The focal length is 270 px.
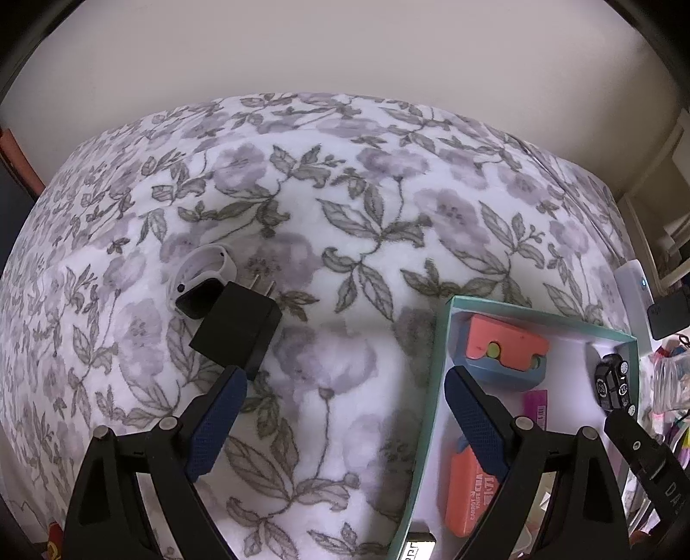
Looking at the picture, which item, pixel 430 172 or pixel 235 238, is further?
pixel 430 172

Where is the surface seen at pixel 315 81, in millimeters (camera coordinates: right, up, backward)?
(-41, 312, -290)

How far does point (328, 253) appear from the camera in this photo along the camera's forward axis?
0.194 meters

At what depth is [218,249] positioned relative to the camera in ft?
0.594

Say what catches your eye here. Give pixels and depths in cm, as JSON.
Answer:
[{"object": "white watch", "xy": [203, 280], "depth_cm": 15.4}, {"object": "blanket", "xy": [388, 207], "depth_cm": 21.1}, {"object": "black charger", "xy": [236, 330], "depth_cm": 14.6}]

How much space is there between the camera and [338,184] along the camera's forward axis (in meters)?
0.221

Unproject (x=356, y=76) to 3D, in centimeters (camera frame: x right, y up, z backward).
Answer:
(1.8, 31.0, -27.8)

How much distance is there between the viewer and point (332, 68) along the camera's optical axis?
0.893 ft

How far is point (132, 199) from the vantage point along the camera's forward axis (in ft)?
0.750

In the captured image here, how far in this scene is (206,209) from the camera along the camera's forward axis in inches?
8.39

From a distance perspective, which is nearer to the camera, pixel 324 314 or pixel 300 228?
pixel 324 314

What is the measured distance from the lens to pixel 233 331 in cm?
14.5

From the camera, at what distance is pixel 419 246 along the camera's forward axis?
0.197 meters

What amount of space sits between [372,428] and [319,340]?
0.219 ft

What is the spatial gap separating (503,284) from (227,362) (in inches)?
8.11

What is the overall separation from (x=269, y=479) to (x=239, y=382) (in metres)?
0.087

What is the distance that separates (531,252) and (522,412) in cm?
14.3

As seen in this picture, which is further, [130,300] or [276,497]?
[130,300]
